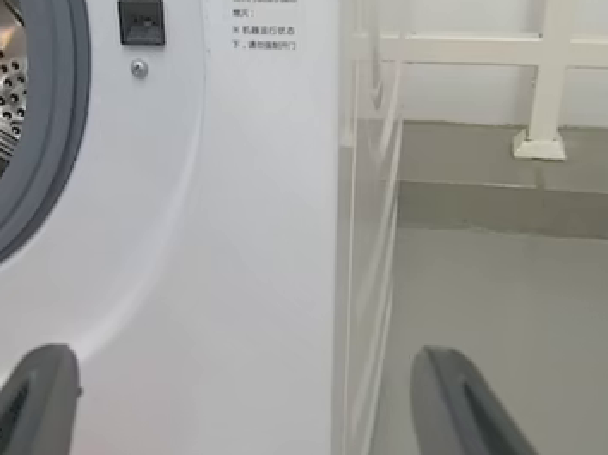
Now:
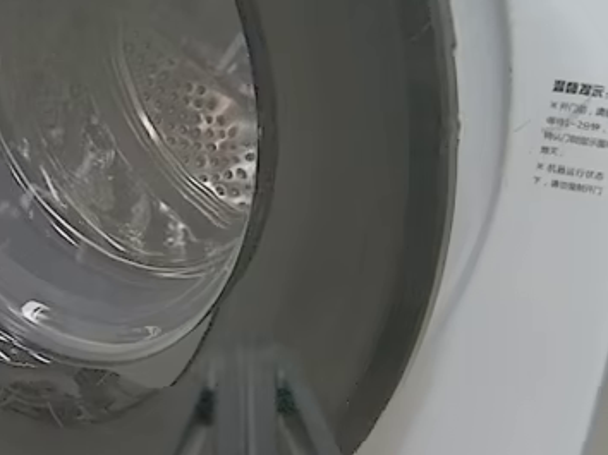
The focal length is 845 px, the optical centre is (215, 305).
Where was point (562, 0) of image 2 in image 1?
out of view
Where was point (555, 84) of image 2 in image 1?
out of view
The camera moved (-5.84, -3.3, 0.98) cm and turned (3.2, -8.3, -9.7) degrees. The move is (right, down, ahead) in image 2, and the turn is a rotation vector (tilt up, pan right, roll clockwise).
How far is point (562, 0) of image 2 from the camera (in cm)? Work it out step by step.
Same point in image 1: out of view, so can't triangulate
Estimated depth ≈ 33.4 cm
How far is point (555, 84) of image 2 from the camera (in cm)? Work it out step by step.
Same point in image 1: out of view, so can't triangulate
Estimated depth ≈ 34.7 cm
